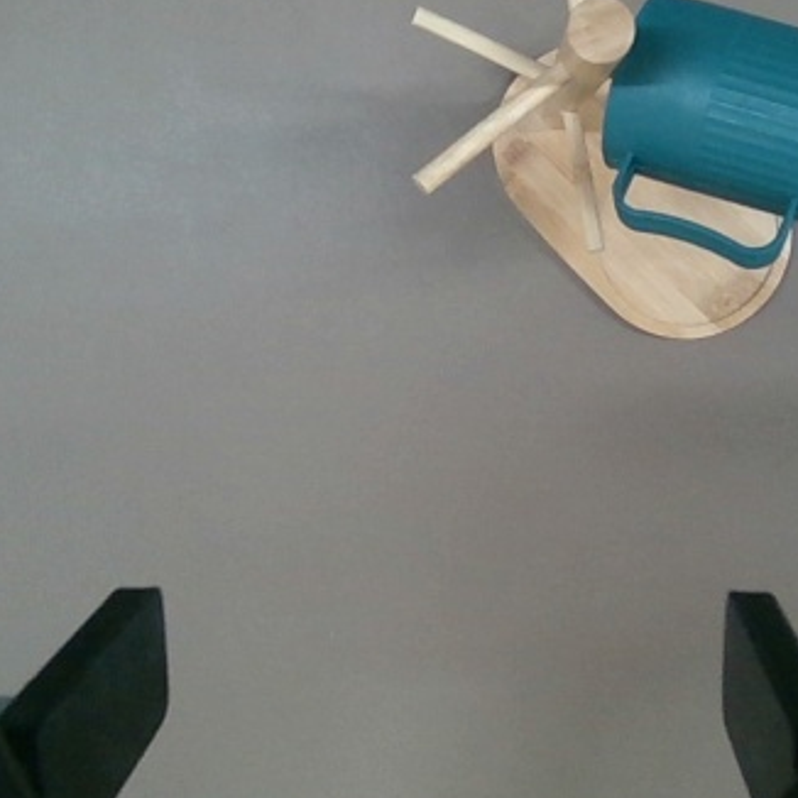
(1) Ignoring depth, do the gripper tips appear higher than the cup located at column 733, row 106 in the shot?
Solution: no
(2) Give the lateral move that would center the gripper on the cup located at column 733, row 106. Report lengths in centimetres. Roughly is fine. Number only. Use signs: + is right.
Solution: 10
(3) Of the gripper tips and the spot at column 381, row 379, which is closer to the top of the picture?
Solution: the spot at column 381, row 379
